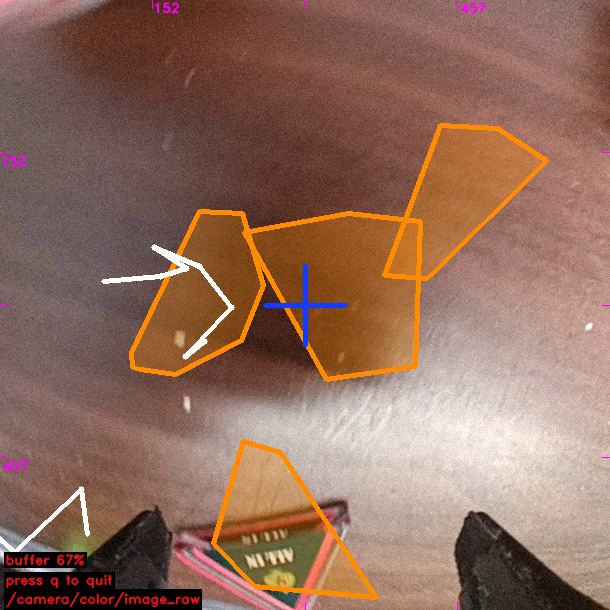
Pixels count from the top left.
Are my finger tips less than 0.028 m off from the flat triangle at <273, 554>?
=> no
